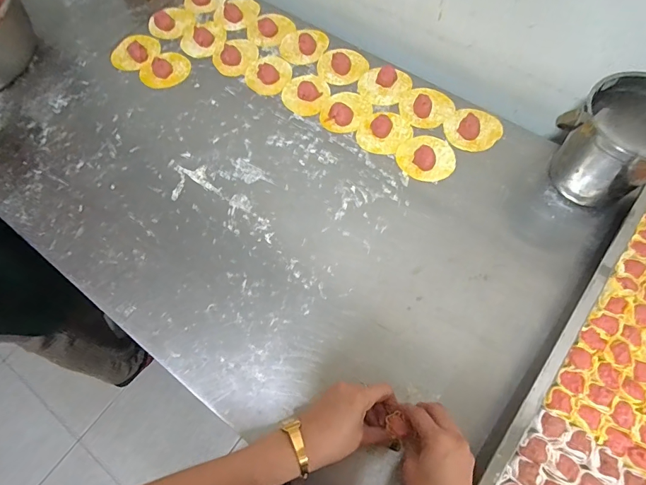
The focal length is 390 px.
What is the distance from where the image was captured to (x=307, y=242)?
56.2cm

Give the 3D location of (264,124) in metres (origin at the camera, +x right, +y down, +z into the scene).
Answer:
(-0.096, -0.194, 0.652)

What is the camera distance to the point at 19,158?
24.76 inches

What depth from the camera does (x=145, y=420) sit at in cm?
118.1

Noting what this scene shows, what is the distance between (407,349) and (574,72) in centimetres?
46.4

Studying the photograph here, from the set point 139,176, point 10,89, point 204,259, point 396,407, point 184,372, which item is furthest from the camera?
point 10,89

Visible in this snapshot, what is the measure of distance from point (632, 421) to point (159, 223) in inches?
25.24

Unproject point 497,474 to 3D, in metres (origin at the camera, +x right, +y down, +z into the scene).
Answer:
(0.177, 0.236, 0.400)

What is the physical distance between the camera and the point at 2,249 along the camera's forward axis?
596 millimetres

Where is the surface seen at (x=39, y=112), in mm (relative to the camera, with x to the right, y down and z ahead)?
(-475, -218, 662)

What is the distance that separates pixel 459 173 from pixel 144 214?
48.1 cm

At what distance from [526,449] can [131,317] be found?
500 millimetres

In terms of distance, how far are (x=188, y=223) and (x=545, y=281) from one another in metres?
0.51

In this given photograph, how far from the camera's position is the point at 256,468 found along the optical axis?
0.37 m

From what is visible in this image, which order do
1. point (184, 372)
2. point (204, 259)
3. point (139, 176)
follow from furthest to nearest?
point (139, 176) > point (204, 259) > point (184, 372)

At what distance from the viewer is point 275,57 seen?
705mm

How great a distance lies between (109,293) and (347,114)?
0.45 meters

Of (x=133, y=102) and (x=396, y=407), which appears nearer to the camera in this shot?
(x=396, y=407)

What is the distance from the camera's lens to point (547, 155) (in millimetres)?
601

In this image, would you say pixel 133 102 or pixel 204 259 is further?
pixel 133 102

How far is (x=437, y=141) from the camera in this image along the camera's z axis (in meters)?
0.62

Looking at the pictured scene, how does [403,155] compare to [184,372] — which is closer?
[184,372]

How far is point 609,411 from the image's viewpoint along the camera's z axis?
432 millimetres
